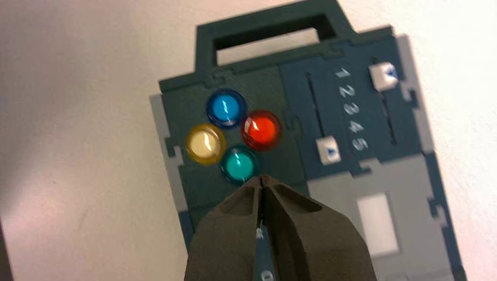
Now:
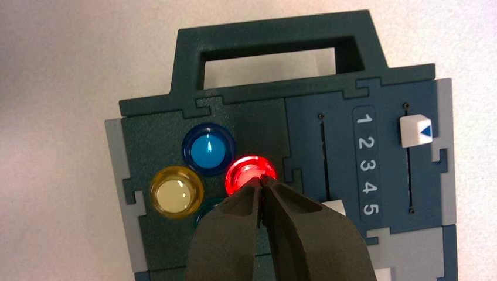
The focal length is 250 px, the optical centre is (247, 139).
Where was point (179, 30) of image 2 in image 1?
[198, 27]
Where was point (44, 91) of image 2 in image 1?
[96, 97]
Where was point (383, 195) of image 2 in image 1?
[367, 131]
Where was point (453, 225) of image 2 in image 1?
[432, 151]
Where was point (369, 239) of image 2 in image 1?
[362, 168]
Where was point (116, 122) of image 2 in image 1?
[157, 96]
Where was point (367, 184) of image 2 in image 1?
[352, 122]
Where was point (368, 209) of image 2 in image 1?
[357, 144]
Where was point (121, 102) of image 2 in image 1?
[159, 80]
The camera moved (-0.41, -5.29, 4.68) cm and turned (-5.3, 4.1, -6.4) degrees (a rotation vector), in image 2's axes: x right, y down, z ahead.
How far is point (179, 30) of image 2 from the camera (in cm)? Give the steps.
In image 1: (198, 27)
Lens distortion: small
Corrected for the turn = (198, 27) rotated by (5.3, -4.1, 6.4) degrees = (191, -10)
Disparity in y = -10 - 30 = -40 px
Pixels from centre = -10 - 139 = -149 px
Depth = (focal length * move down - pixels from centre * move ahead) / disparity = (250 * (-5.29) - (-149) * 4.68) / (-40) = (-1322.5 - (-697.32)) / (-40) = -625.18 / (-40) = 15.6 cm
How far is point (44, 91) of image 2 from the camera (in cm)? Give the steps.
In image 1: (96, 97)
Lens distortion: small
Corrected for the turn = (96, 97) rotated by (5.3, -4.1, 6.4) degrees = (74, 51)
Disparity in y = 51 - 91 = -40 px
Pixels from centre = 51 - 139 = -88 px
Depth = (focal length * move down - pixels from centre * move ahead) / disparity = (250 * (-5.29) - (-88) * 4.68) / (-40) = (-1322.5 - (-411.84)) / (-40) = -910.66 / (-40) = 22.8 cm
